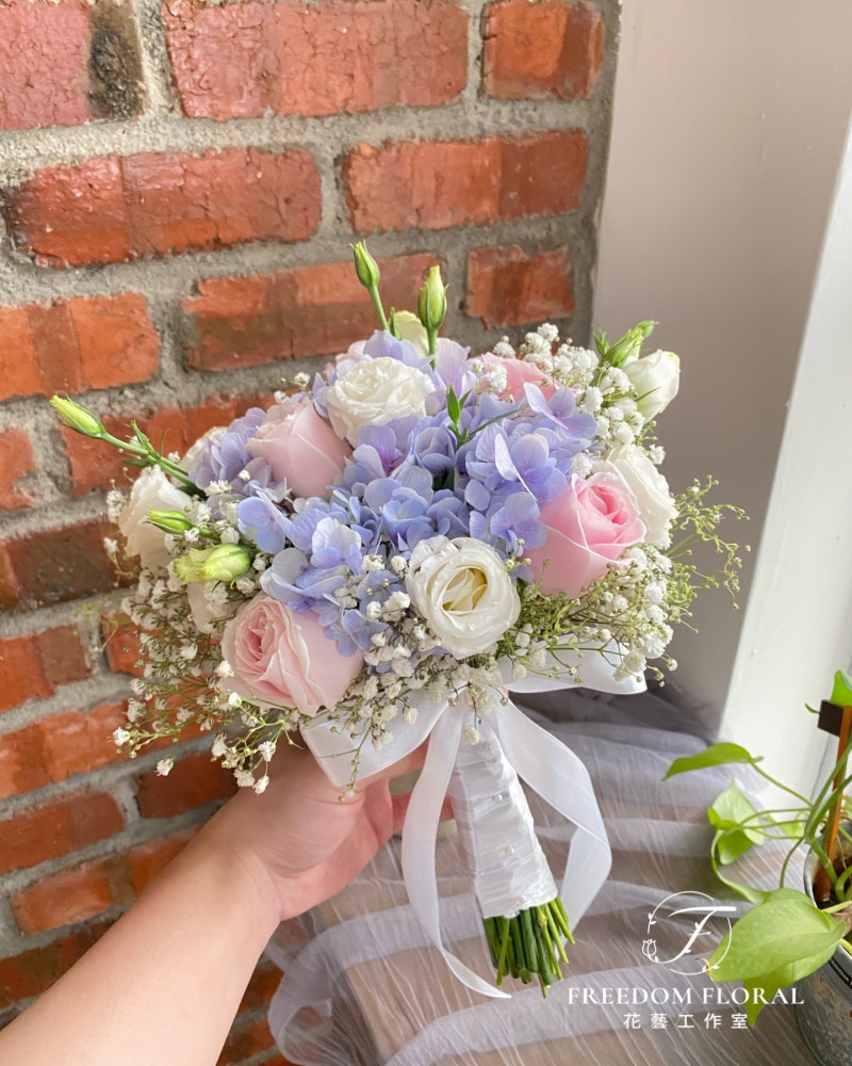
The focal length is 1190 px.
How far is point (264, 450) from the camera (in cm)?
64.1
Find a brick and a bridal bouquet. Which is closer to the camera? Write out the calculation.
Brick: at (292, 312), depth ≈ 81.5 cm
Bridal bouquet: at (420, 585), depth ≈ 59.2 cm
Depths: 59.2 < 81.5
Answer: bridal bouquet
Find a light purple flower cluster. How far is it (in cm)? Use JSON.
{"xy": [403, 485], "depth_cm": 61.4}
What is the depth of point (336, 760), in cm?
68.6
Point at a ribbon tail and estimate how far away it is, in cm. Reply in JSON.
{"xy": [426, 840], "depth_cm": 72.9}
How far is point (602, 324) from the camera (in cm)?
95.0
